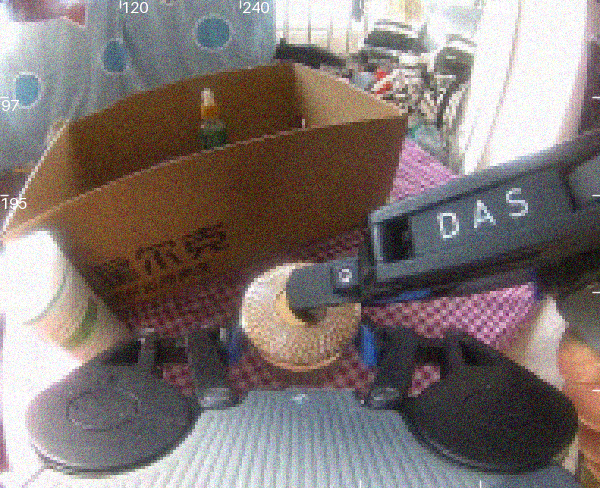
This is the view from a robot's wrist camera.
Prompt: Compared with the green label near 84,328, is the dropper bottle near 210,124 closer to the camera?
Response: No

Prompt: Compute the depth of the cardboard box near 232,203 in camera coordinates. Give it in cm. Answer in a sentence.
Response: It's about 17.1 centimeters away.

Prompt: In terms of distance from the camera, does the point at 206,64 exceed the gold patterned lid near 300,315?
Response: Yes

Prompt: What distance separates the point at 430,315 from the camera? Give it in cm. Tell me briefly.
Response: Somewhere near 19.3 centimeters.

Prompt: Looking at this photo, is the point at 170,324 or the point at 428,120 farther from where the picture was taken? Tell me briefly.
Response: Farther: the point at 428,120

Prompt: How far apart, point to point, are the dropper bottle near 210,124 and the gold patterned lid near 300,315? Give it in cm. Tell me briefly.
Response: Estimated: 25.3 centimeters.

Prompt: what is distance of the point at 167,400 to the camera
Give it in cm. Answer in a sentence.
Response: I'd estimate 5.6 centimeters.

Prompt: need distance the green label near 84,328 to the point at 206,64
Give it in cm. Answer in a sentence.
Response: It's about 146.4 centimeters.

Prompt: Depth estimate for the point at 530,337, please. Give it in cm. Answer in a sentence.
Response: That's 18.9 centimeters.

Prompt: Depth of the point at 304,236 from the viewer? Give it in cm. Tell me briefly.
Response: Somewhere near 22.7 centimeters.

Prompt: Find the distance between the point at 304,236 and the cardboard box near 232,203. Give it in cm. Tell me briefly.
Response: Best guess: 7.5 centimeters.

